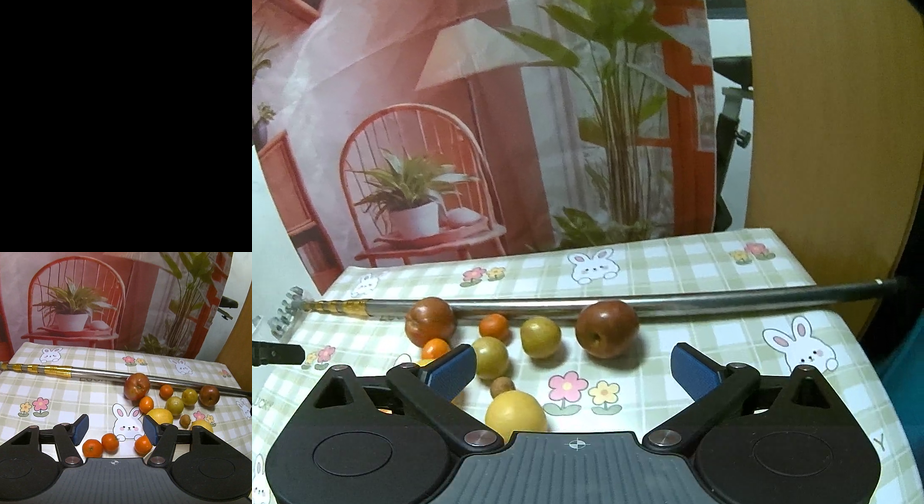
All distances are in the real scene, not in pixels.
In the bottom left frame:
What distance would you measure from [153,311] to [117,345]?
0.775 ft

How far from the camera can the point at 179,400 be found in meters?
0.330

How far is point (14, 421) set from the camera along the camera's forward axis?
239 mm

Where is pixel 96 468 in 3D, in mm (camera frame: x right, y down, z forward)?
(-12, 39, 52)

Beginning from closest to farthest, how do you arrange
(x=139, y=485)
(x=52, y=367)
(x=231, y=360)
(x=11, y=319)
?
(x=139, y=485), (x=52, y=367), (x=11, y=319), (x=231, y=360)

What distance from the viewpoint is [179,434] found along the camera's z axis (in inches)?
3.48

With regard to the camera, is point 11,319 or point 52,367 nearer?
point 52,367

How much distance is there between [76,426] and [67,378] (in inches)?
11.41

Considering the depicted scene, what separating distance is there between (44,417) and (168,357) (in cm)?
46.9

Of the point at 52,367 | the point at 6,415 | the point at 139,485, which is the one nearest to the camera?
the point at 139,485

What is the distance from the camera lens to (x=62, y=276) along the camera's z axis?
16.02 inches

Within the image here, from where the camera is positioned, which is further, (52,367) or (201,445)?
(52,367)

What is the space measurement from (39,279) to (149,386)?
0.554 metres

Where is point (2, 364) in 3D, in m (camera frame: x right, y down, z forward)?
(-0.382, -0.048, 0.326)

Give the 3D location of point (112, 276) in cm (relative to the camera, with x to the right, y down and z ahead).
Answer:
(-4.1, -39.1, 45.3)

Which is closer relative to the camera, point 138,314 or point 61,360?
point 61,360

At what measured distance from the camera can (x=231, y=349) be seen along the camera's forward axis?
1.870ft

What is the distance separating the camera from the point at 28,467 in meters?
0.043

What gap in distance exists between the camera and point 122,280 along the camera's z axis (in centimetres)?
47.1

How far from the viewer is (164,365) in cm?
49.2

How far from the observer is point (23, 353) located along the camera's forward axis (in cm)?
40.2

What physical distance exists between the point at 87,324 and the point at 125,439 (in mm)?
503

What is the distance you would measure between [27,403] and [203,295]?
0.814 metres
